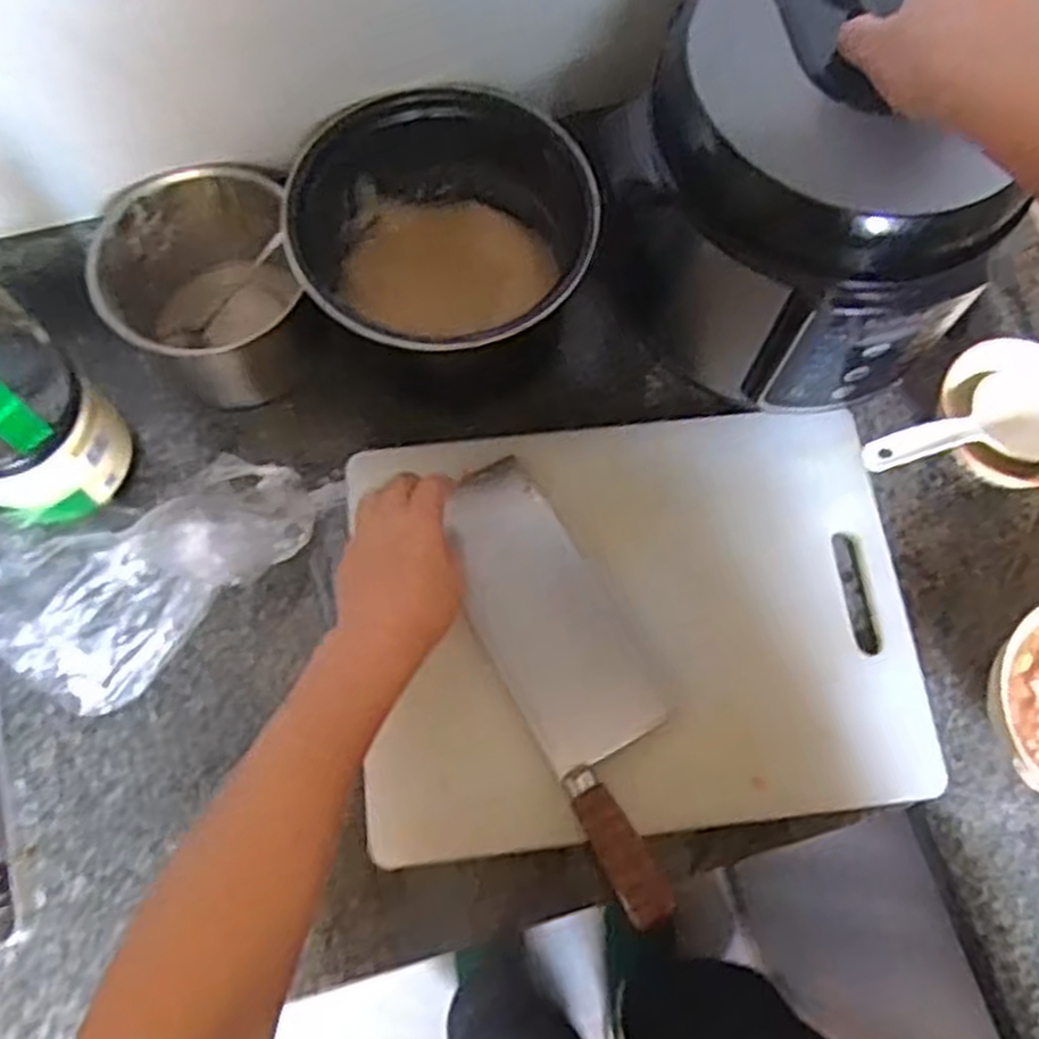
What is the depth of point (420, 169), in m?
0.611
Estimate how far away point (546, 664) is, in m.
0.615
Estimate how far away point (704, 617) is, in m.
0.635
